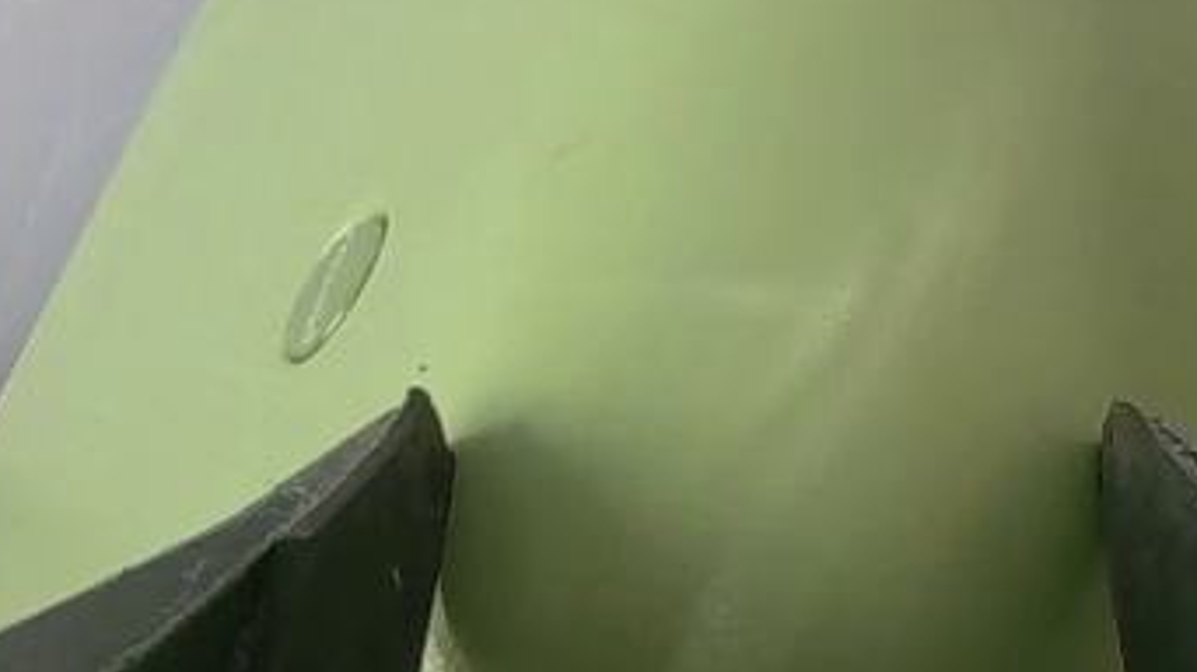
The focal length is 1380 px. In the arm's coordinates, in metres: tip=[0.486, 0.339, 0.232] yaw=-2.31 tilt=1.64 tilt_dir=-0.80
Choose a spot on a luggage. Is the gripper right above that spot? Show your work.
Luggage: pixel (901, 19)
Going straight down, the gripper lands at: (770, 450)
Gap right in the image ~ 0.027 m
Gap up in the image ~ 0.049 m
Image right, in the arm's axes = (cos(yaw), sin(yaw)) = (cos(-2.31), sin(-2.31)) = (-0.674, -0.739)
Image up, in the arm's axes = (-sin(yaw), cos(yaw)) = (0.739, -0.674)
Move = gap right * image right + gap up * image up = 0.027 * (-0.674, -0.739) + 0.049 * (0.739, -0.674) = (0.018, -0.053) m
Goal = tip + move = (0.486, 0.339) + (0.018, -0.053) = (0.504, 0.286) m
Distance to move = sqrt(0.018**2 + (-0.053)**2) = 0.056 m
Lined up (within 0.02 m)? 0.056 >= 0.02, so no
